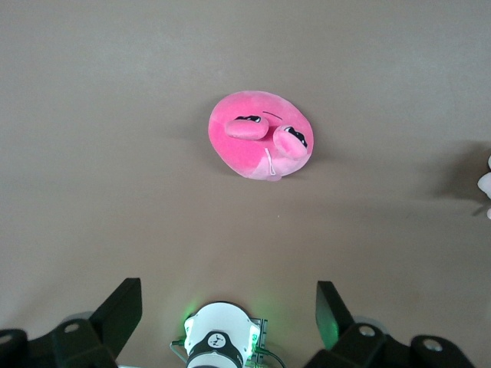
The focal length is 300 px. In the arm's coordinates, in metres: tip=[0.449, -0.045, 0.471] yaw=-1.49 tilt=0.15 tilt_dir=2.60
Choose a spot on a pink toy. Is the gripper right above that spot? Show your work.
Pink toy: pixel (261, 136)
Where the gripper would land: (260, 179)
Offset right in the picture ≈ 0.008 m
Offset up in the picture ≈ 0.079 m
Picture right, in the arm's axes = (cos(yaw), sin(yaw)) = (cos(-1.49), sin(-1.49)) = (0.081, -0.997)
Picture up, in the arm's axes = (-sin(yaw), cos(yaw)) = (0.997, 0.081)
Move = offset right × picture right + offset up × picture up = 0.008 × (0.081, -0.997) + 0.079 × (0.997, 0.081) = (0.079, -0.002) m
New position = tip + move = (0.449, -0.045) + (0.079, -0.002) = (0.528, -0.047) m
Distance to move = √(0.079² + (-0.002)²) = 0.079 m
Lined up (within 0.02 m)? 0.079 ≥ 0.02, so no
